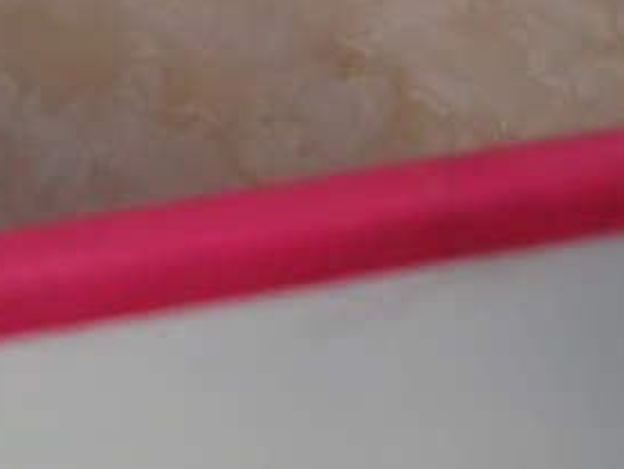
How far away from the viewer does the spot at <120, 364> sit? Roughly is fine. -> Approx. 0.07 m
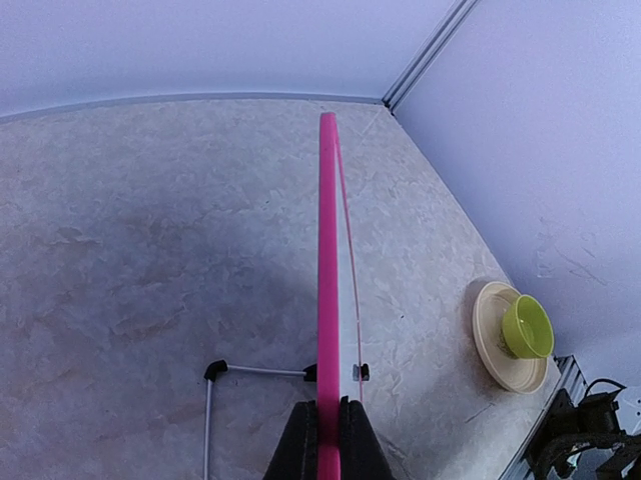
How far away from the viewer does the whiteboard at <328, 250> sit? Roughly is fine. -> Approx. 0.11 m
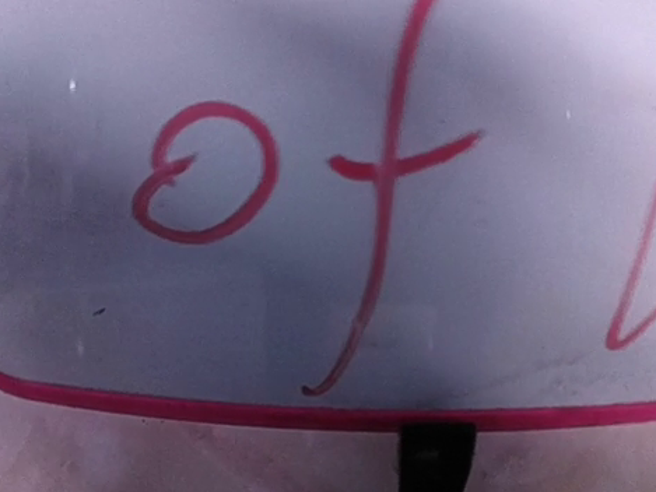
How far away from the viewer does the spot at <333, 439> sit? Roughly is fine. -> Approx. 0.11 m
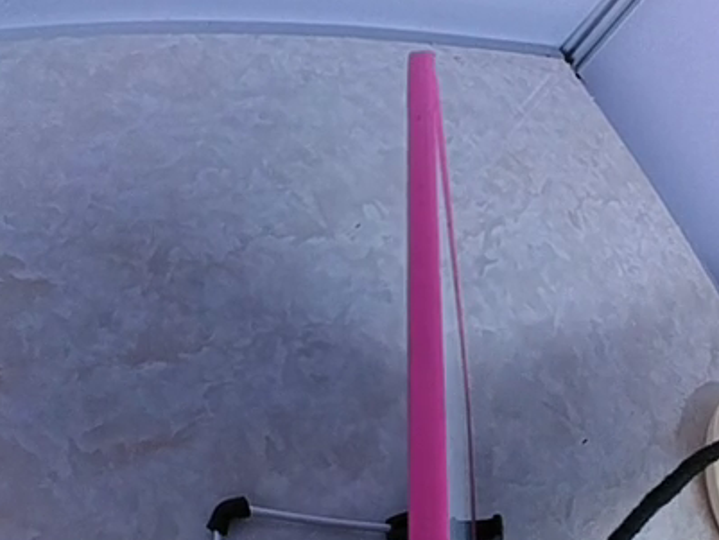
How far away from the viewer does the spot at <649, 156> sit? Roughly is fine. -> Approx. 0.76 m
